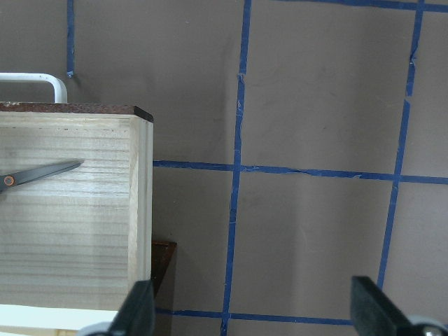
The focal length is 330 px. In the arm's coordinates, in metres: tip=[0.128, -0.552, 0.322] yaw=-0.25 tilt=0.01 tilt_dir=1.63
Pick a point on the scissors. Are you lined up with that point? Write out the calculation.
Scissors: at (16, 178)
Spot straight below the gripper: (235, 185)
Offset right in the picture ≈ -0.253 m
Offset up in the picture ≈ 0.029 m
Picture right, in the arm's axes = (cos(yaw), sin(yaw)) = (cos(-0.25), sin(-0.25)) = (0.969, -0.247)
Picture up, in the arm's axes = (-sin(yaw), cos(yaw)) = (0.247, 0.969)
Move = offset right · picture right + offset up · picture up = -0.253 · (0.969, -0.247) + 0.029 · (0.247, 0.969) = (-0.238, 0.091) m
New position = tip + move = (0.128, -0.552) + (-0.238, 0.091) = (-0.110, -0.461) m
Distance to move = √((-0.238)² + 0.091²) = 0.255 m
Lined up (within 0.02 m)? 0.255 ≥ 0.02, so no
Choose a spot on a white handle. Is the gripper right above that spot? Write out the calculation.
White handle: at (19, 77)
Spot straight below the gripper: (235, 185)
Offset right in the picture ≈ -0.221 m
Offset up in the picture ≈ 0.137 m
Picture right, in the arm's axes = (cos(yaw), sin(yaw)) = (cos(-0.25), sin(-0.25)) = (0.969, -0.247)
Picture up, in the arm's axes = (-sin(yaw), cos(yaw)) = (0.247, 0.969)
Move = offset right · picture right + offset up · picture up = -0.221 · (0.969, -0.247) + 0.137 · (0.247, 0.969) = (-0.180, 0.187) m
New position = tip + move = (0.128, -0.552) + (-0.180, 0.187) = (-0.052, -0.365) m
Distance to move = √((-0.180)² + 0.187²) = 0.260 m
Lined up (within 0.02 m)? 0.260 ≥ 0.02, so no
